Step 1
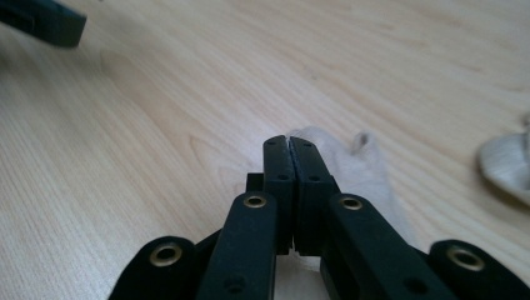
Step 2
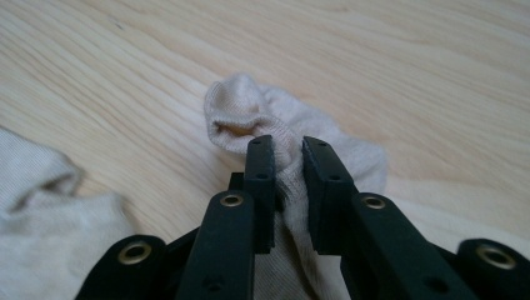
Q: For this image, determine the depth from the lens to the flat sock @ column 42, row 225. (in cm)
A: 10.6 centimeters
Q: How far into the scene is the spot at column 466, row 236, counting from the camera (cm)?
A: 12.6 centimeters
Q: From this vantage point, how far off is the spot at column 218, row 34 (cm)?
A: 18.6 centimeters
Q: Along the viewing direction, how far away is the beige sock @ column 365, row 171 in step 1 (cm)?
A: 16.3 centimeters
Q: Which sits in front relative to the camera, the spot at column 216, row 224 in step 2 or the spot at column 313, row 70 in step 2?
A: the spot at column 216, row 224 in step 2
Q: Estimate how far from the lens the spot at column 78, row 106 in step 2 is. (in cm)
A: 15.0 centimeters
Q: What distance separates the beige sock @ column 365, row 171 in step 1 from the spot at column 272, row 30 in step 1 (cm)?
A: 16.4 centimeters
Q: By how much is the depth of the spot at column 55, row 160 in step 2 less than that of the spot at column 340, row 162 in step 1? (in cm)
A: 3.6 centimeters
